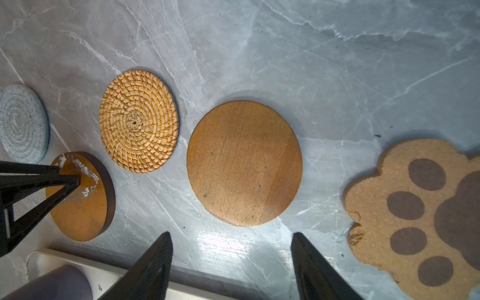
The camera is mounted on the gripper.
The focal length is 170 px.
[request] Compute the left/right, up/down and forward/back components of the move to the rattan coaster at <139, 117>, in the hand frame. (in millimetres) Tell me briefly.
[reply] 109 mm left, 32 mm up and 118 mm forward to reach the rattan coaster at <139, 117>.
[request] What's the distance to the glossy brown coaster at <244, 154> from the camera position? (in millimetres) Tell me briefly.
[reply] That's 155 mm.
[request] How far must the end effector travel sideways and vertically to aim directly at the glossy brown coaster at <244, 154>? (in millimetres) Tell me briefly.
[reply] 7 mm right and 13 mm up.
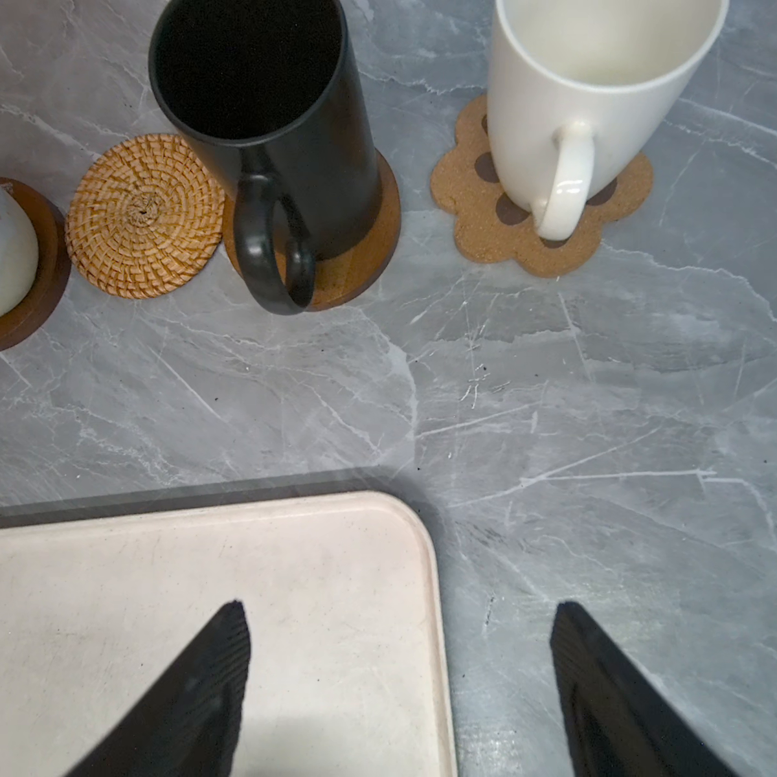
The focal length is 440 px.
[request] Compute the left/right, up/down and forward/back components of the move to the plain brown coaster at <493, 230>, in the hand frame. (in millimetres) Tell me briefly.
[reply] 47 mm right, 47 mm up and 202 mm forward to reach the plain brown coaster at <493, 230>.
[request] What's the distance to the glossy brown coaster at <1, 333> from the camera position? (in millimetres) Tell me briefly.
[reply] That's 267 mm.
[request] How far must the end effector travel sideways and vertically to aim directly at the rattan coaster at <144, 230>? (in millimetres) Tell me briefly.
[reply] 171 mm left and 43 mm up.
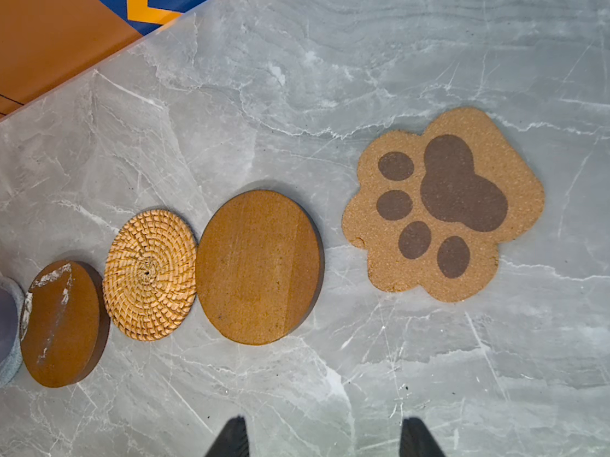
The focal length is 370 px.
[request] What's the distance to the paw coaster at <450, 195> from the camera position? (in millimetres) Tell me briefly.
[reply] That's 241 mm.
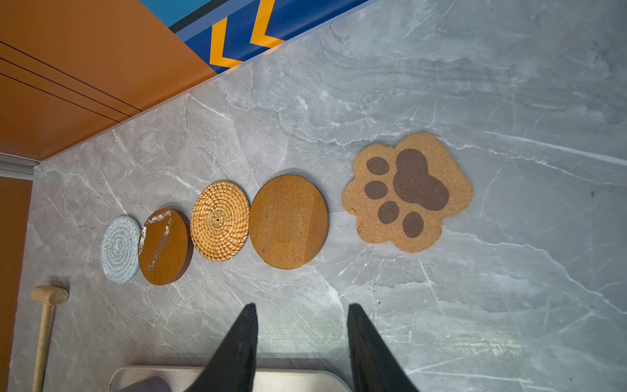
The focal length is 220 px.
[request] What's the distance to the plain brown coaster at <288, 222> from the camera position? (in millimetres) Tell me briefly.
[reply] That's 274 mm.
